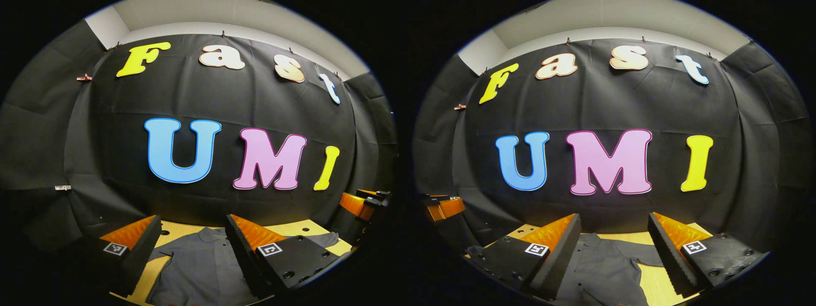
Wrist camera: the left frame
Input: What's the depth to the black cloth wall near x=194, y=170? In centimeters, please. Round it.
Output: 58
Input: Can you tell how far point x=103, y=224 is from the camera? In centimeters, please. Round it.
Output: 51
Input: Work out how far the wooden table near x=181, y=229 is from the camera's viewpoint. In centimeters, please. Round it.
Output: 61
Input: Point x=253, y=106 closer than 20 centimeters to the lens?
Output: no
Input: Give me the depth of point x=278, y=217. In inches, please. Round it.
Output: 24
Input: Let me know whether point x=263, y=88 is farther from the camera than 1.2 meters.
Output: no
